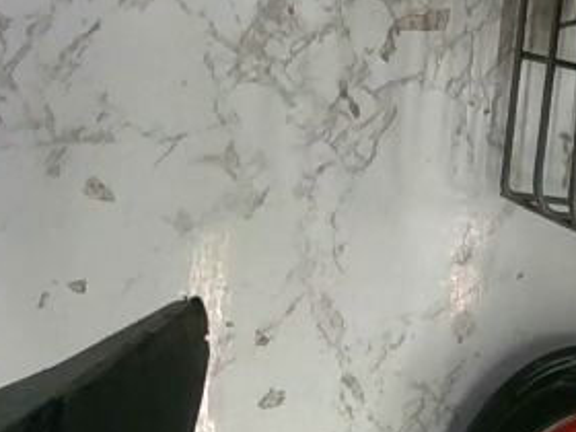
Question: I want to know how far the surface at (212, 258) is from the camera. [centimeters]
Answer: 31.2 cm

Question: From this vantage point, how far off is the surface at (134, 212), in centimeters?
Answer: 30.1 cm

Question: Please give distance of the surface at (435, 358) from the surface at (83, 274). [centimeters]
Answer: 15.1 cm

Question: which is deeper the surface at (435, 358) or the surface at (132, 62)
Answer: the surface at (435, 358)

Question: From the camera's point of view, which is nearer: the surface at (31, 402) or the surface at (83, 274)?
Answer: the surface at (31, 402)

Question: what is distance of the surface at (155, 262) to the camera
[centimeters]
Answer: 30.4 cm

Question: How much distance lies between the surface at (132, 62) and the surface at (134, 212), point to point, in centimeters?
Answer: 5.3 cm

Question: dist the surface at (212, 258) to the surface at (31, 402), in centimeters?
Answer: 20.9 cm

